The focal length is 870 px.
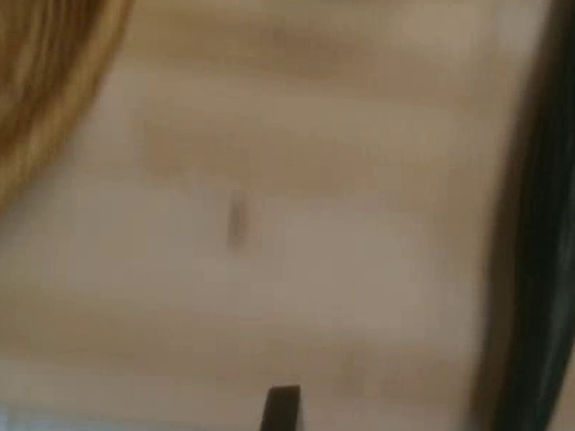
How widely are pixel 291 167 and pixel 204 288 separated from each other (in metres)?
0.059

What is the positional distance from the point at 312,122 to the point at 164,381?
0.117 m

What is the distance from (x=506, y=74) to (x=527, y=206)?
61mm

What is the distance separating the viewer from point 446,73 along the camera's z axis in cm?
36.0

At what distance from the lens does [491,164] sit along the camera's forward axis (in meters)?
0.352

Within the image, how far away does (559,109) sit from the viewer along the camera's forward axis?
332 mm

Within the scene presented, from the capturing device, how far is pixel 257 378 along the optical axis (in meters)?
0.329

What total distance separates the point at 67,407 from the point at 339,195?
5.11 inches

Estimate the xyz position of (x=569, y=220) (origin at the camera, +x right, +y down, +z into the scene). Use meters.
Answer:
(0.103, 0.002, 0.317)

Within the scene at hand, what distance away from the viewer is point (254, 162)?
348mm

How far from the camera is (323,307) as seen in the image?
336 millimetres

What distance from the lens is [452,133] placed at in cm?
35.4

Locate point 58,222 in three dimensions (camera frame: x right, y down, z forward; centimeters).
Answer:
(-8.7, 0.3, 33.9)

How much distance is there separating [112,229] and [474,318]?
14.4cm

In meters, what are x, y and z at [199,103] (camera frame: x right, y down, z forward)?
(-0.035, -0.044, 0.353)

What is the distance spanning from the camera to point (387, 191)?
0.348 m

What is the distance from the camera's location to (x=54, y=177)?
1.126 ft

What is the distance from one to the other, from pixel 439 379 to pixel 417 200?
71 millimetres
